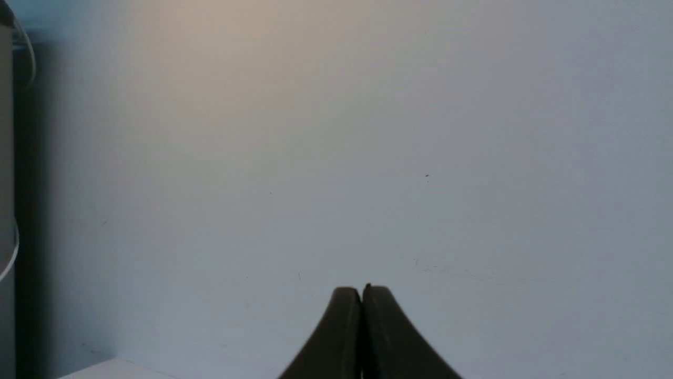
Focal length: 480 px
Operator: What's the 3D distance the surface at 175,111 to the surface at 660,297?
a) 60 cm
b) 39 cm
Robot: a) 60 cm
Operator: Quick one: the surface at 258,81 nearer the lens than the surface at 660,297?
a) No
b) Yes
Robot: a) No
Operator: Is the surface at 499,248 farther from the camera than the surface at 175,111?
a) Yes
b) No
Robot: b) No
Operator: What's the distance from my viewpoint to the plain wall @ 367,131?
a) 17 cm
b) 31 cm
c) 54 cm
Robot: c) 54 cm
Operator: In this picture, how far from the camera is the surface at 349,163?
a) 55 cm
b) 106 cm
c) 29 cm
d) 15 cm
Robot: a) 55 cm
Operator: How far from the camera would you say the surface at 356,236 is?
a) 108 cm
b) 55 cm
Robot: b) 55 cm
